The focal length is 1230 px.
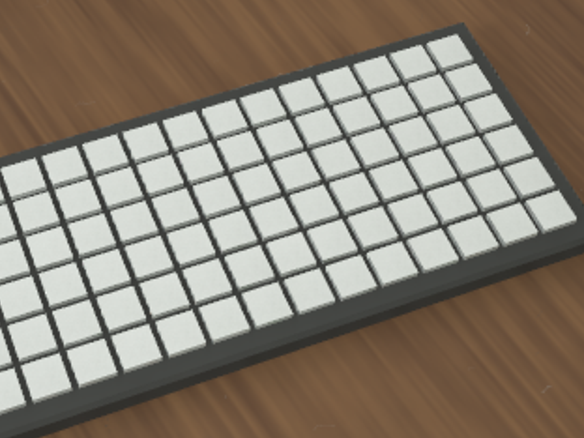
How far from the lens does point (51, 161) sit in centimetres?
53.6

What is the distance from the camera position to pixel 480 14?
0.63m

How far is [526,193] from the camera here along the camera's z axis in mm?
549

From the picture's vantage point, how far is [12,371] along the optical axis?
1.576 feet

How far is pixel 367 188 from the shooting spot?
54.3 cm

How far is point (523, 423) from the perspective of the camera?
508 mm
